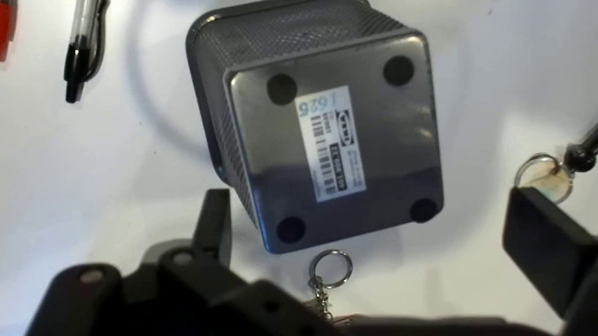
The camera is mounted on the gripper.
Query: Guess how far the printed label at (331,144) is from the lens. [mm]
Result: Approximately 171 millimetres
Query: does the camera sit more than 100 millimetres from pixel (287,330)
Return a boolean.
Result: False
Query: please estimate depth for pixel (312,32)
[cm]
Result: Approximately 19.1 centimetres
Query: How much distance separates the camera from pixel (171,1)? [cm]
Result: Approximately 24.7 centimetres
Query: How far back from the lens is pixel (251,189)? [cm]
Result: Approximately 17.2 centimetres
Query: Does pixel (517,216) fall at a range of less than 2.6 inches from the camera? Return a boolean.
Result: False
